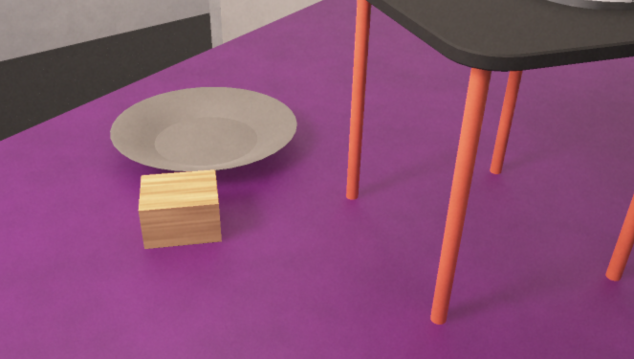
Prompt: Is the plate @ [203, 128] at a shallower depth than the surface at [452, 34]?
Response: No

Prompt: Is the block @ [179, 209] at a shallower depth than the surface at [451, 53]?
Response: No

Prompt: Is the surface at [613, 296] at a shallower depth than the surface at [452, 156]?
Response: Yes

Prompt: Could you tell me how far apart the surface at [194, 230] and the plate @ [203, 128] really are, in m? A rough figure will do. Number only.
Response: 0.17

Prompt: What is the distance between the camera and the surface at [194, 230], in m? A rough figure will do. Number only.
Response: 0.43

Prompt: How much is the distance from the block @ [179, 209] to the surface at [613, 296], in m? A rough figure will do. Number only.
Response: 0.29

